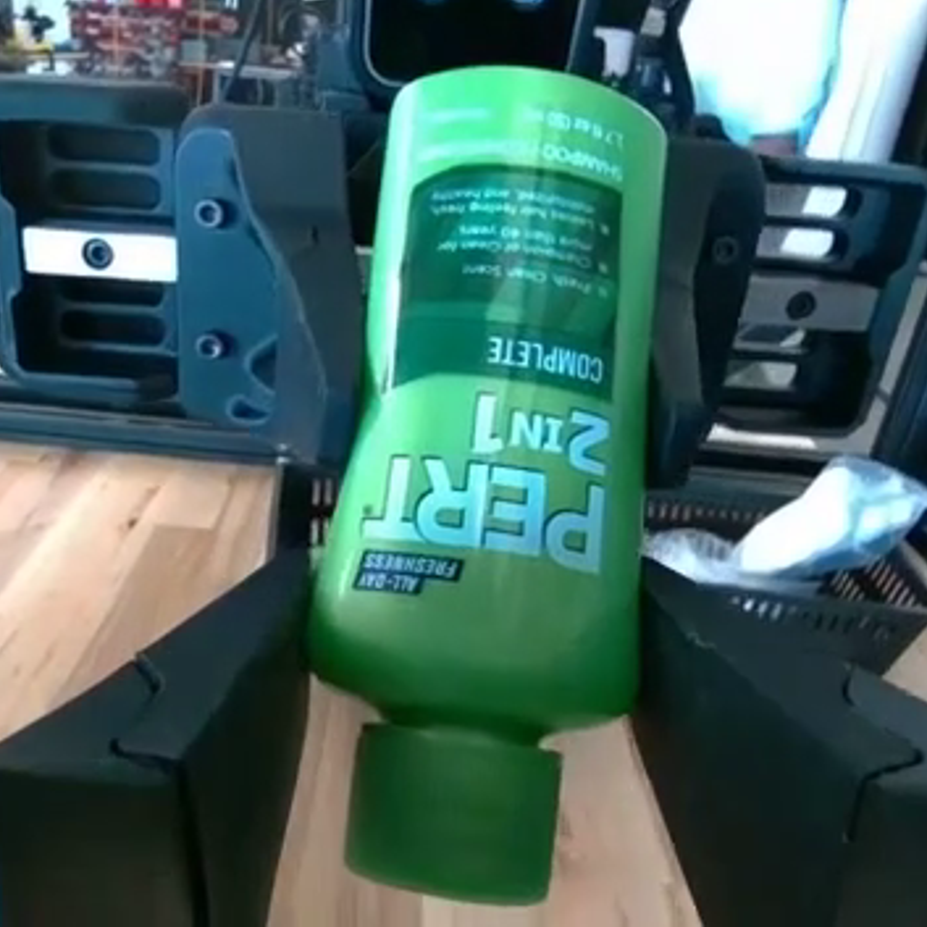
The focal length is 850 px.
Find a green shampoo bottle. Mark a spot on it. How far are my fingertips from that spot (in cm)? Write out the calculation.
Where the fingertips would meet: pixel (465, 609), depth ≈ 11.0 cm
Green shampoo bottle: pixel (500, 429), depth ≈ 9.6 cm
Ahead = object depth − fingertip depth = 9.6 − 11.0 = -1.4 cm
Right of the fingertips ≈ 0.3 cm
Down from the fingertips ≈ -2.3 cm
Straight-line distance = √(ahead² + right² + down²) = √((-1.4)² + 0.3² + (-2.3)²) = 2.7 cm
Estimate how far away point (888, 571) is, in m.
0.439
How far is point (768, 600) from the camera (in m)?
0.405
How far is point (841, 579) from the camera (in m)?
0.447
